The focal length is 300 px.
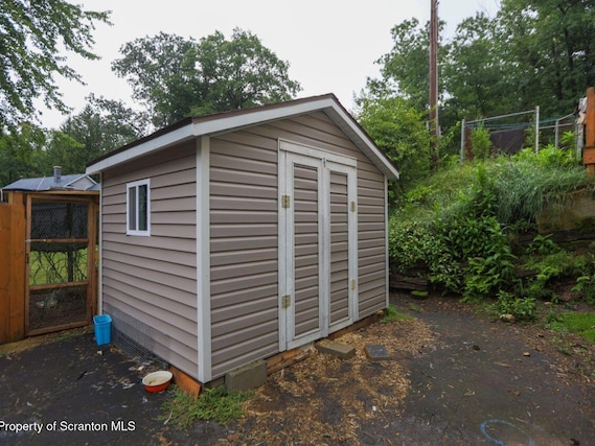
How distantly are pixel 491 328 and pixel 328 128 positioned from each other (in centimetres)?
367

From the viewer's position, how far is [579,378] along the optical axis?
3.01 meters

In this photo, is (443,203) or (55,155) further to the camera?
(55,155)

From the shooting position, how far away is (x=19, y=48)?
513cm

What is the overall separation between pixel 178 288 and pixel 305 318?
1.51 metres

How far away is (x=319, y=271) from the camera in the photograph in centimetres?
376

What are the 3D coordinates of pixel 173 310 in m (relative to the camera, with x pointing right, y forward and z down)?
(-1.24, 2.97, 0.87)

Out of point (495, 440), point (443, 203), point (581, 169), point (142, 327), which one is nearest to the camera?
point (495, 440)

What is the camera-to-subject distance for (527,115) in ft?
46.1

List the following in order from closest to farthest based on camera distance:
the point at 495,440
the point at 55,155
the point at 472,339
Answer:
the point at 495,440 < the point at 472,339 < the point at 55,155

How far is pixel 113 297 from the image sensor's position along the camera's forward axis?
413 centimetres

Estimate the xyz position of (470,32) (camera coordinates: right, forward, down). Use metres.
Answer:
(10.34, 18.40, -11.44)

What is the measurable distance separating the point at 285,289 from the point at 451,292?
155 inches

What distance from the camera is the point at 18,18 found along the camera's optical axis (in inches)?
193

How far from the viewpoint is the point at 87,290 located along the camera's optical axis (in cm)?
450

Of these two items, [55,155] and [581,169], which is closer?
[581,169]

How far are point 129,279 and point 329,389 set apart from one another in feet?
8.95

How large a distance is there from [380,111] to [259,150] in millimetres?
7105

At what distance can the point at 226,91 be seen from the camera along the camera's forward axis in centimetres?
2092

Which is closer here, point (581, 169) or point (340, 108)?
point (340, 108)

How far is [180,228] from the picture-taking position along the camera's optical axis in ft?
9.40

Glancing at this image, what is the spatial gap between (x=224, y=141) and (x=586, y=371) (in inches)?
168

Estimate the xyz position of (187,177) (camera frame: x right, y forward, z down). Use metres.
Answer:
(-1.02, 2.77, -0.43)
